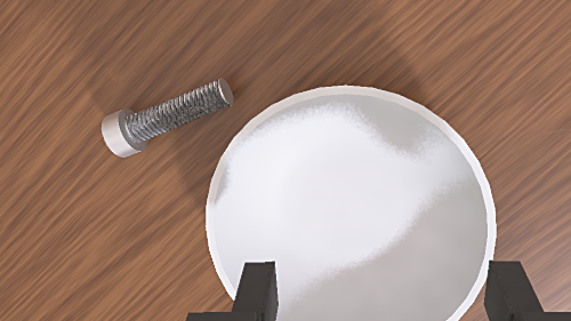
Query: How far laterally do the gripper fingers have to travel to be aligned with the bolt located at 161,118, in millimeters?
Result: From here, 85mm left.
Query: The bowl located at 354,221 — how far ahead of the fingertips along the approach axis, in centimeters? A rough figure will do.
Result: I'd say 5cm.
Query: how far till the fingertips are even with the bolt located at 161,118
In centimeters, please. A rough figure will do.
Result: It's 5cm.
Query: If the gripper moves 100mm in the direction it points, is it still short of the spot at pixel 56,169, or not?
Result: no
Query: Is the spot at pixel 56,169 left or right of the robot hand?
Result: Left!
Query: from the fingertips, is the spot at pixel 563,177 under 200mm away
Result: yes
